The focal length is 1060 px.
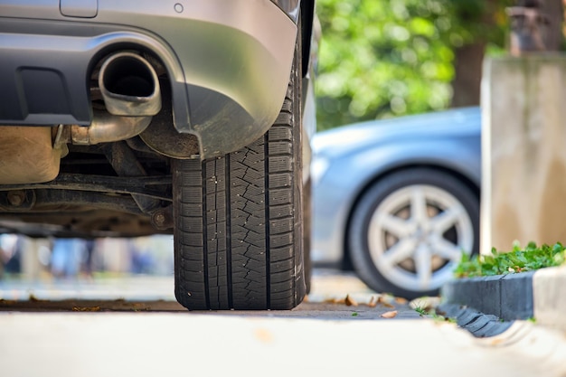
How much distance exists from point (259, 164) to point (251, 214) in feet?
0.60

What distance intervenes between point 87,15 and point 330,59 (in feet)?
42.2

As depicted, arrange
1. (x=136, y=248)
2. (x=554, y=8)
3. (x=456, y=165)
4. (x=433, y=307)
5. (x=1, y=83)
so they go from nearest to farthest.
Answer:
(x=1, y=83)
(x=433, y=307)
(x=456, y=165)
(x=554, y=8)
(x=136, y=248)

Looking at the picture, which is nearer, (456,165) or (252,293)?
(252,293)

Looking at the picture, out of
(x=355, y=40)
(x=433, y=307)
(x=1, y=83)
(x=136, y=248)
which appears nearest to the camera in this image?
(x=1, y=83)

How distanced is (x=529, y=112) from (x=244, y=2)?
5.30m

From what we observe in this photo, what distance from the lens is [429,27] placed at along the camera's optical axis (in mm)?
14055

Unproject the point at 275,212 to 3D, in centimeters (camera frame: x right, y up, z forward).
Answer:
(-3, -8, 380)

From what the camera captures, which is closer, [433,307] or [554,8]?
[433,307]

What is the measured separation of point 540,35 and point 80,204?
558 cm

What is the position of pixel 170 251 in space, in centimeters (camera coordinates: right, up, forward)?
(-239, -134, 2250)

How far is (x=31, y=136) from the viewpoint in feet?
11.3

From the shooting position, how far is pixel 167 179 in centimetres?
398

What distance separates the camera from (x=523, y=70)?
324 inches

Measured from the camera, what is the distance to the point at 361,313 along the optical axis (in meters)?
4.28

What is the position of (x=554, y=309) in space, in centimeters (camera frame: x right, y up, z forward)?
(73, -33, 285)

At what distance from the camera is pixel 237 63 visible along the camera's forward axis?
3.38m

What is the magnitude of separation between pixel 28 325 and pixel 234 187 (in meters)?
1.27

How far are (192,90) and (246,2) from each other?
0.34 meters

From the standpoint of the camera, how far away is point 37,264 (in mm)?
18109

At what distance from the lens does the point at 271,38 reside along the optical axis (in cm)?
349

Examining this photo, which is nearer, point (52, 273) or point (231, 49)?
point (231, 49)

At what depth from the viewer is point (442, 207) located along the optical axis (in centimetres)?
791
